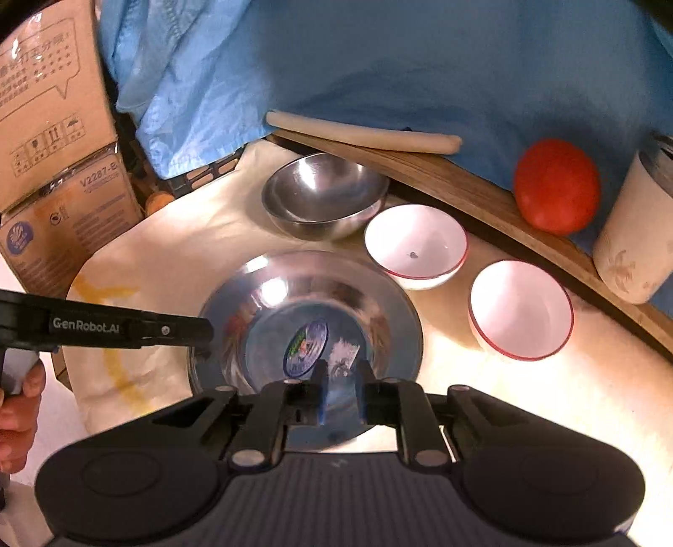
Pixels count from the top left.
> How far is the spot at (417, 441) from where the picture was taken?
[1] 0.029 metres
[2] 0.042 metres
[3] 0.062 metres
3
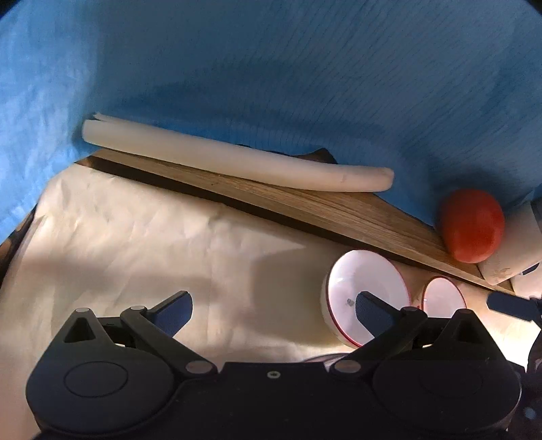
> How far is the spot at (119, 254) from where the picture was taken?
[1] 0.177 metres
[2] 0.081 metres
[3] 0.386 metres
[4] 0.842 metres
1
